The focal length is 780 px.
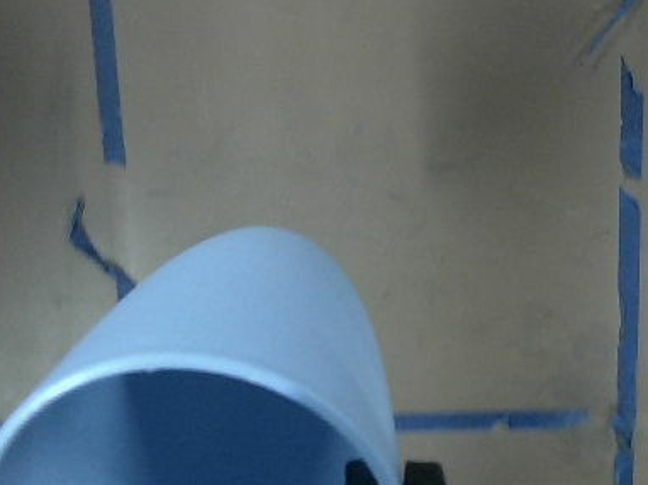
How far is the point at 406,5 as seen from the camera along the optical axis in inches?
13.53

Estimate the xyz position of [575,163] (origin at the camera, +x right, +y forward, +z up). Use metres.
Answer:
(0.115, 0.354, 0.036)

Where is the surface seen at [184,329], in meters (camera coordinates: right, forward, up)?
(-0.025, 0.143, -0.016)

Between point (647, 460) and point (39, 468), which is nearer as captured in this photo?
point (39, 468)

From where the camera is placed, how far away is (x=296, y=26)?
1.143ft

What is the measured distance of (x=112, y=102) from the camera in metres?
0.361

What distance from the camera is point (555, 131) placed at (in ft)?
1.152

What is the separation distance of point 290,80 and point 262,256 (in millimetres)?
168

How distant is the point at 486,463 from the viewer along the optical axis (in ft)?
1.270

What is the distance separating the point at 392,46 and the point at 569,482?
22.8 centimetres

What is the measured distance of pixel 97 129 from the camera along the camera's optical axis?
0.364m

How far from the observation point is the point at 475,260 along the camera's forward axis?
0.366 metres

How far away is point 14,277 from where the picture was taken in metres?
0.382

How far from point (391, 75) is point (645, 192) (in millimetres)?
128

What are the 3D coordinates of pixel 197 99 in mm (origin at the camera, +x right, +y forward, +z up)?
(-58, 358, 66)

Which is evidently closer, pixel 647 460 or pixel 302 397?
pixel 302 397

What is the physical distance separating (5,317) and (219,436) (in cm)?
21.3

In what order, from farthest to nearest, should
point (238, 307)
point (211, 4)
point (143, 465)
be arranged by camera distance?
point (211, 4), point (143, 465), point (238, 307)

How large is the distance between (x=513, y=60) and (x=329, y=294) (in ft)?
0.637

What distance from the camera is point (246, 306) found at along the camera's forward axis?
0.515ft

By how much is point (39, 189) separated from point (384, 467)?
11.01 inches

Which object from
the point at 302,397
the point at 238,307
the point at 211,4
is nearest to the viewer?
the point at 302,397

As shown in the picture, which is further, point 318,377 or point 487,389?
point 487,389
